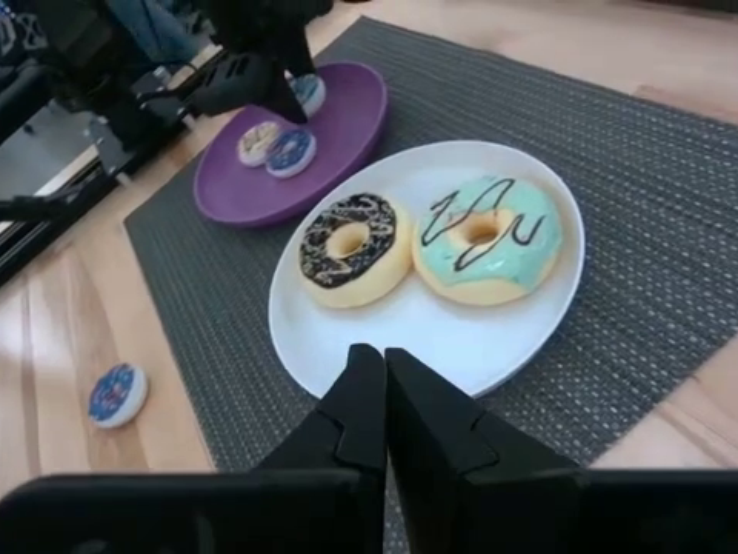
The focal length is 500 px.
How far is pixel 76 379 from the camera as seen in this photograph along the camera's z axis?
0.415m

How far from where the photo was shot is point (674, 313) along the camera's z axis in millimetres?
247

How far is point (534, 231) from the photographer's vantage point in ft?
0.875

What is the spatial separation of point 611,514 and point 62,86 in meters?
0.635

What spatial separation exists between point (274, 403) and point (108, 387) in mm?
148

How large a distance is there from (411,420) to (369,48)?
50.8cm

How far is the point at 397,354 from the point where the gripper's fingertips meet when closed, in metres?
0.008

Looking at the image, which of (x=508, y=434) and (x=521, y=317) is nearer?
(x=508, y=434)

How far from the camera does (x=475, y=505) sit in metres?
0.055

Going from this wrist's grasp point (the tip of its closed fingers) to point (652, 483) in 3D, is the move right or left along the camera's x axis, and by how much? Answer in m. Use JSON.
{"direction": "right", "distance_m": 0.017}

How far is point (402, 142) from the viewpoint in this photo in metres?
0.406

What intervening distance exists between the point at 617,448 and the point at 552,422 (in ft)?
0.093

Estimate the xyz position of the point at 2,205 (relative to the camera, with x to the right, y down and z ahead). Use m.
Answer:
(-0.426, -0.083, 0.545)

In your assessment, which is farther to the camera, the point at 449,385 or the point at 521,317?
the point at 521,317

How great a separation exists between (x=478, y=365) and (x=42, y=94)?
993 millimetres

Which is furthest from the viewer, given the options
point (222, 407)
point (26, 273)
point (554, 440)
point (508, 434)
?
point (26, 273)

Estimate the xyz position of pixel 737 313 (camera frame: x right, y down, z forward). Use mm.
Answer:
(167, 16, 236)

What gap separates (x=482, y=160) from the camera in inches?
13.10

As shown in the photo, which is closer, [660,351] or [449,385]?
[449,385]

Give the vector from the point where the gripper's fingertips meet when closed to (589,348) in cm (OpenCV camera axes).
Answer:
(10.6, 1.6, 14.4)

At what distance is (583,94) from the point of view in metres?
0.353

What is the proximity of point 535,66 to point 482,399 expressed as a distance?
0.876 feet

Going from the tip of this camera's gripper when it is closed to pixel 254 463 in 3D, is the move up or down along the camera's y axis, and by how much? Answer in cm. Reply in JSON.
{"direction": "down", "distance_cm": 9.3}

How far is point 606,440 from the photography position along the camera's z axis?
0.228 metres

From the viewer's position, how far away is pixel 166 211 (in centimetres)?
50.8

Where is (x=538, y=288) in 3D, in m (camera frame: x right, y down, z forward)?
(0.090, 0.006, 0.271)

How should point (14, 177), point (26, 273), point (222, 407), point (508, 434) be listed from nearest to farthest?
point (508, 434) → point (222, 407) → point (26, 273) → point (14, 177)
